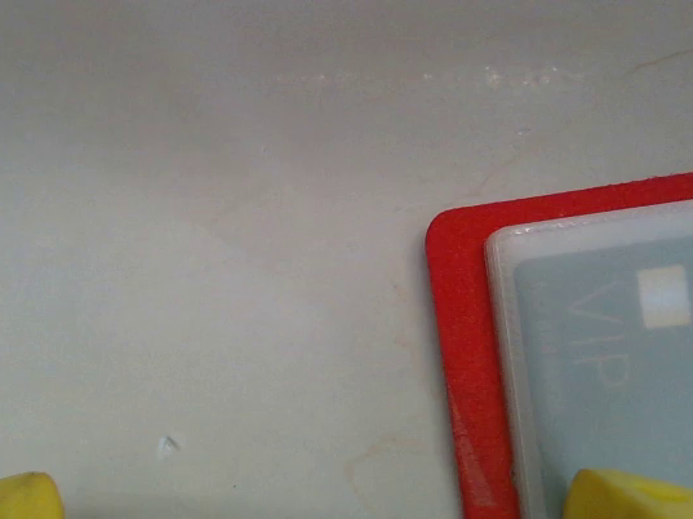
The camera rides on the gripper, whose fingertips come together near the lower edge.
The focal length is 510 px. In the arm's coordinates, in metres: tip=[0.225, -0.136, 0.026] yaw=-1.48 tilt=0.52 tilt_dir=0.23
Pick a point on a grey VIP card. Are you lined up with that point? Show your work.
Grey VIP card: pixel (617, 322)
Going straight down, the gripper lands at: (318, 475)
Error right in the image ≈ 0.062 m
Error up in the image ≈ 0.032 m
Image right, in the arm's axes = (cos(yaw), sin(yaw)) = (cos(-1.48), sin(-1.48)) = (0.091, -0.996)
Image up, in the arm's axes = (-sin(yaw), cos(yaw)) = (0.996, 0.091)
Move = error right * image right + error up * image up = 0.062 * (0.091, -0.996) + 0.032 * (0.996, 0.091) = (0.038, -0.059) m
New position = tip + move = (0.225, -0.136) + (0.038, -0.059) = (0.263, -0.195) m
Distance to move = sqrt(0.038^2 + (-0.059)^2) = 0.070 m
Lined up (within 0.02 m)? 0.070 >= 0.02, so no
